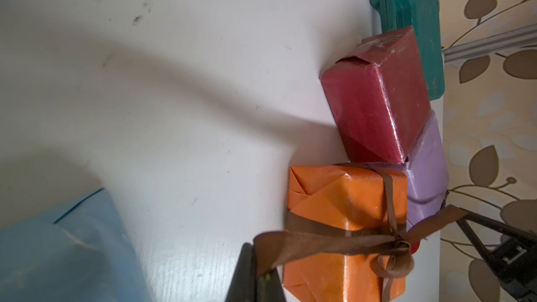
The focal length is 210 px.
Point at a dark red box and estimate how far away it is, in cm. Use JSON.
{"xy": [373, 83], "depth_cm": 23.7}
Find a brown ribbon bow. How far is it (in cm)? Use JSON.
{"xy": [394, 258], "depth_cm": 21.8}
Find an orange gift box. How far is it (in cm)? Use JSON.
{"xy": [334, 195], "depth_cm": 20.0}
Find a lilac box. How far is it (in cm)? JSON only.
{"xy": [425, 165], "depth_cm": 29.8}
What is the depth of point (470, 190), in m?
0.604
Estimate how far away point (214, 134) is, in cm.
19.6
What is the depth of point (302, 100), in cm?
26.6
